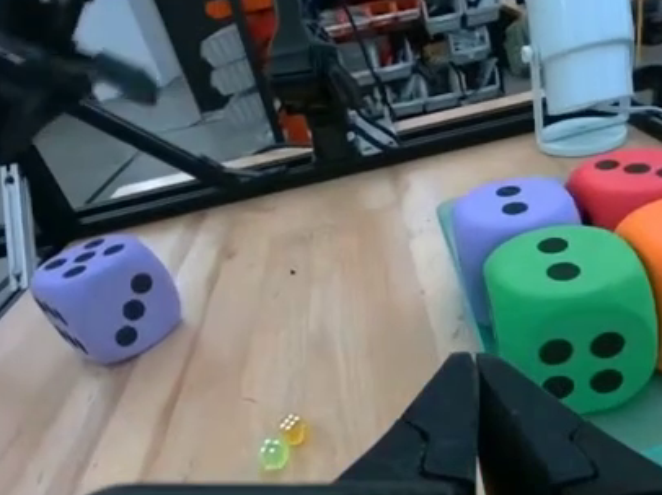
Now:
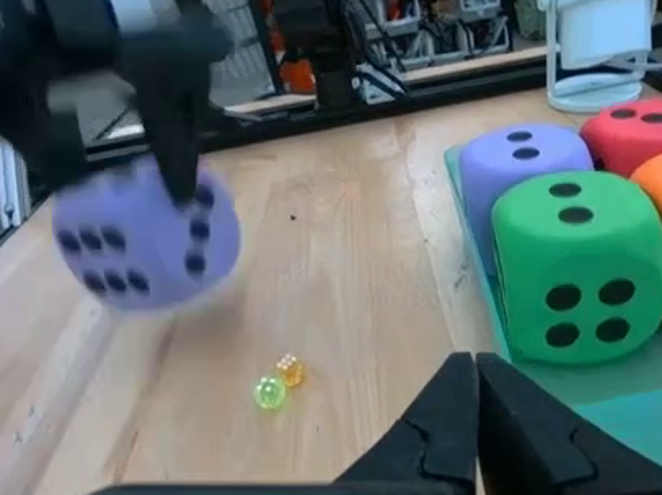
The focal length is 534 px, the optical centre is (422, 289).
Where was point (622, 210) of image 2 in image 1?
[607, 264]
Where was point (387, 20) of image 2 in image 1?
[380, 66]
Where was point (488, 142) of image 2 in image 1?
[478, 198]
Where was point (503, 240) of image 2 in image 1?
[495, 297]
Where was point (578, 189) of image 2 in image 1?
[564, 245]
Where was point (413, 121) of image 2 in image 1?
[408, 170]
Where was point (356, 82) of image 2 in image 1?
[351, 135]
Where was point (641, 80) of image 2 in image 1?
[627, 122]
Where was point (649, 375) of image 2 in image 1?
[646, 423]
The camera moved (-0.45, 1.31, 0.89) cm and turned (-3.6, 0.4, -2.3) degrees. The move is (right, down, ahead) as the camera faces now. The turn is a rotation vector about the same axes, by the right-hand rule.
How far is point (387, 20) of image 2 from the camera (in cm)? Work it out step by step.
Match in image 1: (380, 66)
Lens distortion: small
Without the rotation = (380, 66) rotated by (3.6, -0.4, 2.3) degrees = (385, 24)
Disparity in y = 24 - 20 = 4 px, too small to triangulate
Depth ≈ 213.4 cm
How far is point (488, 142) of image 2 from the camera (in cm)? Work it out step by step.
Match in image 1: (478, 198)
Lens distortion: small
Without the rotation = (478, 198) rotated by (3.6, -0.4, 2.3) degrees = (479, 165)
Disparity in y = 165 - 142 = 23 px
Pixels from centre = 165 - 289 = -124 px
Depth = (focal length * move down - pixels from centre * move ahead) / disparity = (534 * 1.31 - (-124) * 0.89) / 23 = (699.54 - (-110.36)) / 23 = 809.9 / 23 = 35.2 cm
